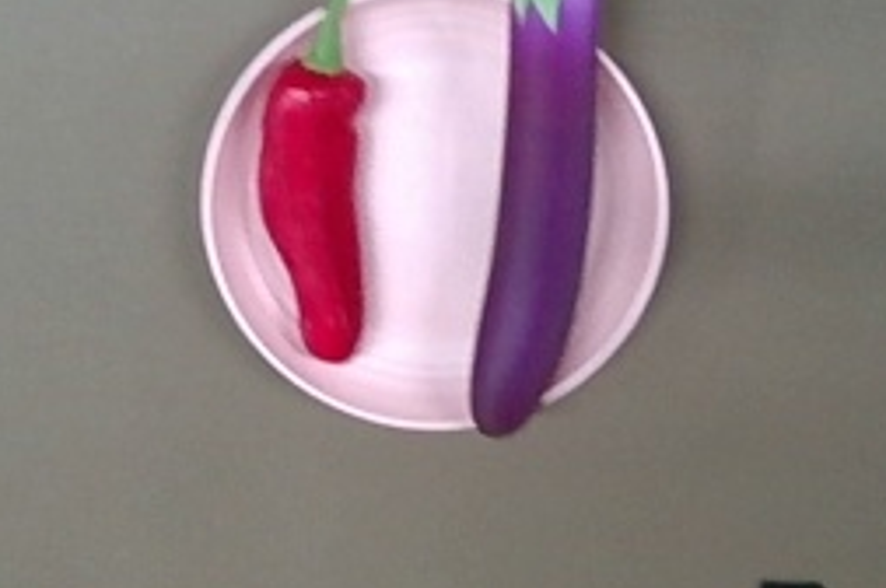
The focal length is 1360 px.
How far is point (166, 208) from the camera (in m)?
0.609
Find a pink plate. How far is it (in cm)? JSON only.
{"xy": [425, 43], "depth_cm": 58.7}
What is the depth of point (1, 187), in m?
0.608
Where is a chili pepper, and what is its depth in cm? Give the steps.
Location: (309, 134)
Endpoints: (260, 156), (354, 164)
Span in the image = √((354 - 260)² + (164 - 156)²) = 94 px
True span ≈ 3.9 cm
Depth = focal length × true span / span in the image = 1360 × 3.9 / 94 = 56.4 cm
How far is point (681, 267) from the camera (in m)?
0.612
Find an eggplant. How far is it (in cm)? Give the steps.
Location: (537, 271)
Endpoints: (505, 133), (592, 142)
Span in the image = √((592 - 505)² + (142 - 133)²) = 87 px
True span ≈ 3.4 cm
Depth = focal length × true span / span in the image = 1360 × 3.4 / 87 = 53.1 cm
